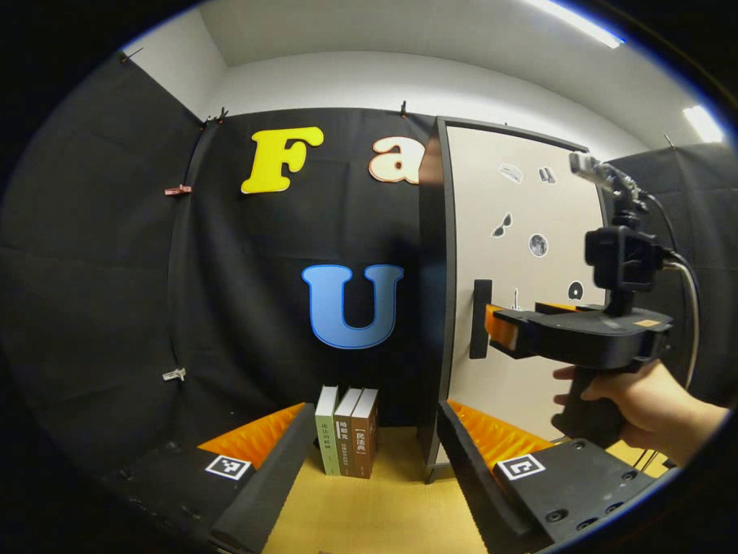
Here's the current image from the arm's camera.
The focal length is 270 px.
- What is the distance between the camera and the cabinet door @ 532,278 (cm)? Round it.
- Around 41 cm
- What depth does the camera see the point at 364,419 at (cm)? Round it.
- Around 50 cm
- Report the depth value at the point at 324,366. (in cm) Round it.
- Around 86 cm
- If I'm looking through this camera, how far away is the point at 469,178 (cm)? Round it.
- Around 42 cm
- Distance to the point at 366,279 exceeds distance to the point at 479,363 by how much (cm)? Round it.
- Around 46 cm
